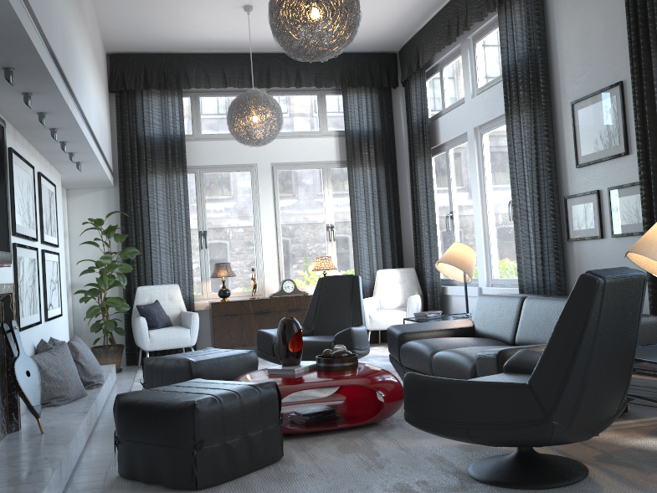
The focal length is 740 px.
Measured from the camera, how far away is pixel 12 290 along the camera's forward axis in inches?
154

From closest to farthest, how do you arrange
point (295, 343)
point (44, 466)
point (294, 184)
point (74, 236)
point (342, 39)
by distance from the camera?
point (44, 466), point (342, 39), point (295, 343), point (74, 236), point (294, 184)

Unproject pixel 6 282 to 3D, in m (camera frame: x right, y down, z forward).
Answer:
(-1.79, 0.20, 4.12)

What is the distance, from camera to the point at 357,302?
594 centimetres

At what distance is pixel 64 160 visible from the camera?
19.5 feet

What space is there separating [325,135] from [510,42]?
2.99 m

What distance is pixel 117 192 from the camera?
788cm

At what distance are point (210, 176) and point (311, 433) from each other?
4646mm

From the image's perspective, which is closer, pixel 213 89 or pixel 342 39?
pixel 342 39

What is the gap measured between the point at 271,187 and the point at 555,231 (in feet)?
12.1

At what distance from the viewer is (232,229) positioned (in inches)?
321

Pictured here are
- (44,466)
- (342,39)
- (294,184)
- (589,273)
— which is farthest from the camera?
(294,184)

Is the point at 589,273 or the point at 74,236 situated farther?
the point at 74,236

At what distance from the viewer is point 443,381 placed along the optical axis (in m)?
2.85

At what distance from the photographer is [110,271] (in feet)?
23.1

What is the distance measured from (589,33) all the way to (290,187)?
13.4ft

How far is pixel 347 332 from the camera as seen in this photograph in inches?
210

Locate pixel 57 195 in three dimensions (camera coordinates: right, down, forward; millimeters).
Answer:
(-2329, -439, 6362)

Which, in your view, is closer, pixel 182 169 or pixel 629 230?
pixel 629 230

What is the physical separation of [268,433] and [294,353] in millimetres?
895

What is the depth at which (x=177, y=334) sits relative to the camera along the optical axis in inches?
283

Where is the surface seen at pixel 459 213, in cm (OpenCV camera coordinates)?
(132, -33, 747)

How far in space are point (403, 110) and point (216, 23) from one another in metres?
2.52
